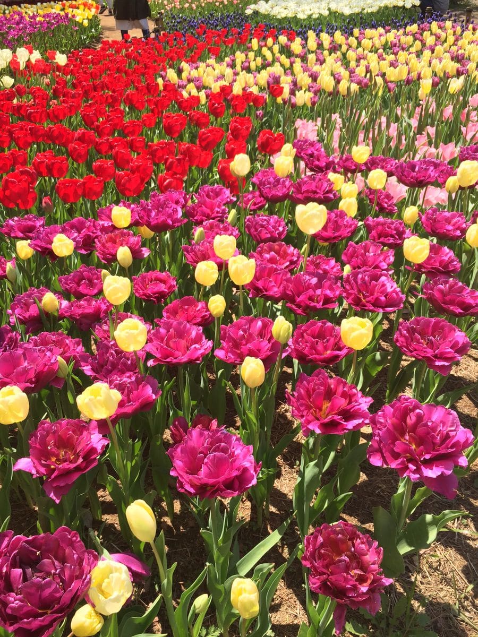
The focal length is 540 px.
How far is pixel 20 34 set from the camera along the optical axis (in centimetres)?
1036

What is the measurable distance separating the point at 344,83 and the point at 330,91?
0.95 feet

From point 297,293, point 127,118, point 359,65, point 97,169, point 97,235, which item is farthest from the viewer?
point 359,65

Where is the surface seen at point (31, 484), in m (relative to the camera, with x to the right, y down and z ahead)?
(-0.66, 0.53, 1.71)

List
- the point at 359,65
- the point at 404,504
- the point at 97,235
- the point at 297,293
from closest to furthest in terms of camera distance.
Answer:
1. the point at 404,504
2. the point at 297,293
3. the point at 97,235
4. the point at 359,65

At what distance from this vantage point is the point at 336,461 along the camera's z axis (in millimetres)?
2078

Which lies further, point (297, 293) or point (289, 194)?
point (289, 194)

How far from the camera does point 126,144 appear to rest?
11.3ft

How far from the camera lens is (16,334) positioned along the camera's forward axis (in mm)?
1812

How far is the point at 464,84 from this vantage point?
6363 millimetres

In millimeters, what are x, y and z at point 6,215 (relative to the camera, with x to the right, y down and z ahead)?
(-1524, -674, 3514)

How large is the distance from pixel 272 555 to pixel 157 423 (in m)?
0.61

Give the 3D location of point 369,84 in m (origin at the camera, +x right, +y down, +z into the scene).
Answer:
(1.46, -2.62, 6.00)

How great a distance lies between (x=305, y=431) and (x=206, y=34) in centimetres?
870

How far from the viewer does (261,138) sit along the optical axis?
11.5ft

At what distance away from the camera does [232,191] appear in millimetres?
3291

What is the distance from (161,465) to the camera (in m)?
1.83

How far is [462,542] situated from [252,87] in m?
4.49

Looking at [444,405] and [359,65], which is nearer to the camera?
[444,405]

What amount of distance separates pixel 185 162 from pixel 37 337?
171 centimetres

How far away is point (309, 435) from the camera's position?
1.83 metres

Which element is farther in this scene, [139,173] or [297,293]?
[139,173]

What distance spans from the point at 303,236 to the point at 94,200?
1.39 metres
